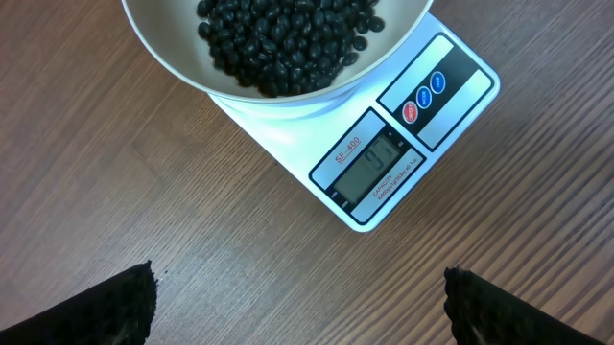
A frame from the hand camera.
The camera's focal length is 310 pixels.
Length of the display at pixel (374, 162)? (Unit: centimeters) 5.1 centimeters.
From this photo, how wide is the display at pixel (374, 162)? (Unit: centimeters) 2.1 centimeters.
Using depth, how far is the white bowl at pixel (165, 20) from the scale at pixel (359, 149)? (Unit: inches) 5.8 inches.
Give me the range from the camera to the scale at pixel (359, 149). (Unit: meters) 0.223 meters.
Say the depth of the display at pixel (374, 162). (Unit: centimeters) 22.3 centimeters.
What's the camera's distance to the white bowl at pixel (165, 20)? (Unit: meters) 0.186 meters.
